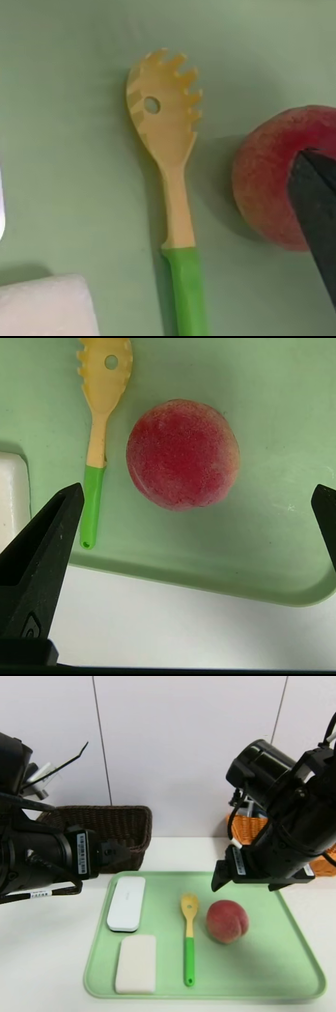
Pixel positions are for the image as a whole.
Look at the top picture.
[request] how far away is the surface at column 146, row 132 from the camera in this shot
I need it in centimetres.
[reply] 34.8 centimetres
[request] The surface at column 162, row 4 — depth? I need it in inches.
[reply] 15.1 inches
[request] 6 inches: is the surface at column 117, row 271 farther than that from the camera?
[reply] yes
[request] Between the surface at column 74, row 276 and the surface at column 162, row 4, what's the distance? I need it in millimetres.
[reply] 167 millimetres
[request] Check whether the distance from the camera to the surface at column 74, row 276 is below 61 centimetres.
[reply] yes
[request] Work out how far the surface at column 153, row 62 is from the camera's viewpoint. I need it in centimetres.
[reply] 35.7 centimetres
